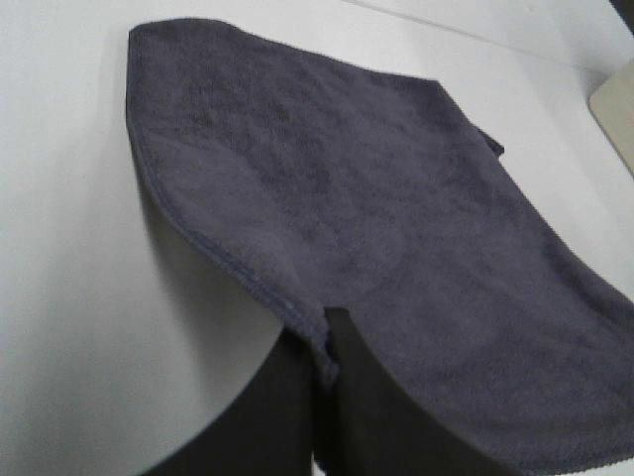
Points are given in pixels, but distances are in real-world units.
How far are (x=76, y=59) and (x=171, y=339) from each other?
172mm

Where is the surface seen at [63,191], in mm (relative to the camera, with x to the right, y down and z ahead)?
(-122, -12, 239)

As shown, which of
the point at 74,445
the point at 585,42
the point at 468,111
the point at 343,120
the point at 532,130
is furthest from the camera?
the point at 585,42

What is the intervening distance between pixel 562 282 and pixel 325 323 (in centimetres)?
30.7

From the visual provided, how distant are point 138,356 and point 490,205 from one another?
0.270m

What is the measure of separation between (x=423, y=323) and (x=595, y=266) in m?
0.214

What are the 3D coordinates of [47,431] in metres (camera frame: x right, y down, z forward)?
(-0.102, 0.082, 0.188)

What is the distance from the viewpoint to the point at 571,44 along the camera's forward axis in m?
0.645

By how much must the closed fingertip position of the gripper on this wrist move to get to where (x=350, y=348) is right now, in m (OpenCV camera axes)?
(0.007, -0.006, -0.025)

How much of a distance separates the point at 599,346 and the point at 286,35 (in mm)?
315

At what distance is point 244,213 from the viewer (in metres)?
0.269

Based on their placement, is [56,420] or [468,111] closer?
[56,420]

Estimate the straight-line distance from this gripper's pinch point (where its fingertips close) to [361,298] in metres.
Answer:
0.156

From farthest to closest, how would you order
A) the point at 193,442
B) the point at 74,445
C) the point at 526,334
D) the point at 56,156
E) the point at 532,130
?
1. the point at 532,130
2. the point at 526,334
3. the point at 56,156
4. the point at 74,445
5. the point at 193,442

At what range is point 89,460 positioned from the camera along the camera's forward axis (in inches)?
7.46

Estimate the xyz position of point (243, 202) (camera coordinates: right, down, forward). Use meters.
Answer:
(-0.041, -0.008, 0.275)

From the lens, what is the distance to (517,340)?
30.2cm

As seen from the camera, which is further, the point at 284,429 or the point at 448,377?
the point at 448,377

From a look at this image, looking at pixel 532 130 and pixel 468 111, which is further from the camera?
pixel 532 130

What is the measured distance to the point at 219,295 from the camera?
24.7cm

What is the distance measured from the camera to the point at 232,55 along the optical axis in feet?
1.098

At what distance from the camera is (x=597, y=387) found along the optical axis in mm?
304

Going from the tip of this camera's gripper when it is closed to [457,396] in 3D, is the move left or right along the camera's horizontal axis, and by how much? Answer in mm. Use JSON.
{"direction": "right", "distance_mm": 76}

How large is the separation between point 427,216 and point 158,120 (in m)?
0.185

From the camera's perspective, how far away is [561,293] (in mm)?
349

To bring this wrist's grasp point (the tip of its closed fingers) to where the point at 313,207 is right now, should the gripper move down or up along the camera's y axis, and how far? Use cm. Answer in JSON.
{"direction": "up", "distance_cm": 3.7}

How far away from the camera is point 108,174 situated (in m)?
0.255
